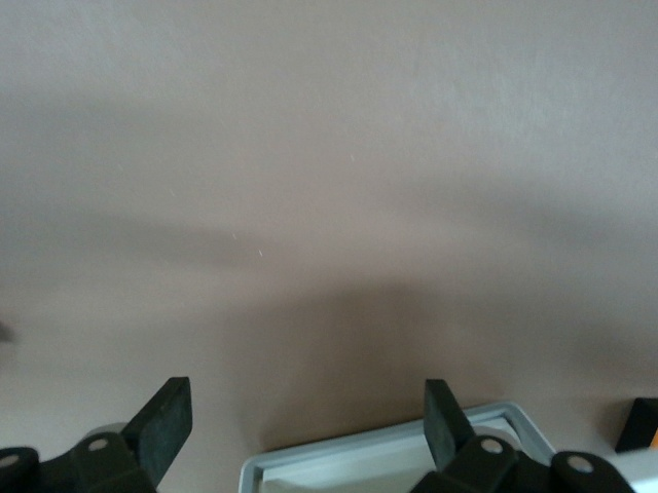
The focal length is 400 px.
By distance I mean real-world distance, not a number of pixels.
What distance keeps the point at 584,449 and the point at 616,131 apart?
1.124ft

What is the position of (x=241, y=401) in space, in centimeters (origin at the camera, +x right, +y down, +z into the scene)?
(-8.9, 14.7, 38.9)

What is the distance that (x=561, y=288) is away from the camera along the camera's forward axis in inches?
14.53

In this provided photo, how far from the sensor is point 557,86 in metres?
0.308

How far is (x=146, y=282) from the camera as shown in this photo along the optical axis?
34.1 cm

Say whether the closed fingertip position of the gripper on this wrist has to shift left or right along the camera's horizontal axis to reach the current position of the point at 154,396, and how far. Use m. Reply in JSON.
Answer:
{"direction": "left", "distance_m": 0.049}

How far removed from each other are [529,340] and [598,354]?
3.08 inches

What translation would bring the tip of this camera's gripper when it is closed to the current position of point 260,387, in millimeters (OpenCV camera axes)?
(-59, 70, 221)

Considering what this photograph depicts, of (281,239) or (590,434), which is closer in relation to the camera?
(281,239)

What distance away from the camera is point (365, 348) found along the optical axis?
377 mm

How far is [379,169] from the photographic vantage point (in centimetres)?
32.1

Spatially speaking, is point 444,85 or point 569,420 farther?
point 569,420

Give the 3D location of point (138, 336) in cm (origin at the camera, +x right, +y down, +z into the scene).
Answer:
(-17.5, 7.7, 35.8)

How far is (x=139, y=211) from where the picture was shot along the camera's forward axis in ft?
1.051

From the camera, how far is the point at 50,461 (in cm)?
10.5

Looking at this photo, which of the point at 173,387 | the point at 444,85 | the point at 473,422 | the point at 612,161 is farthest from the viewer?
the point at 473,422

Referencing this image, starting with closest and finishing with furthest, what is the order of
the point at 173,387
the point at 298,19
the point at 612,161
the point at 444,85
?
the point at 173,387 < the point at 298,19 < the point at 444,85 < the point at 612,161

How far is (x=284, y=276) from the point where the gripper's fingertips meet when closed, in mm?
190

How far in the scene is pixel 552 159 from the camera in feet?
1.074

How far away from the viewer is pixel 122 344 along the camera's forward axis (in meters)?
0.360

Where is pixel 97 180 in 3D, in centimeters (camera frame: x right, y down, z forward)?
(-18.4, -5.6, 31.0)

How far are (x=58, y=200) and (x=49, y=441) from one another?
24.9 cm

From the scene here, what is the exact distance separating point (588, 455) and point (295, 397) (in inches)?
12.75

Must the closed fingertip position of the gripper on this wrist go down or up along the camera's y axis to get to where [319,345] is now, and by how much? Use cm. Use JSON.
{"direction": "down", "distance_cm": 2.6}

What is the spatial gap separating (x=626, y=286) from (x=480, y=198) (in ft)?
0.576

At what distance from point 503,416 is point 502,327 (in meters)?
0.096

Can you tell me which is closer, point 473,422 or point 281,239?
point 281,239
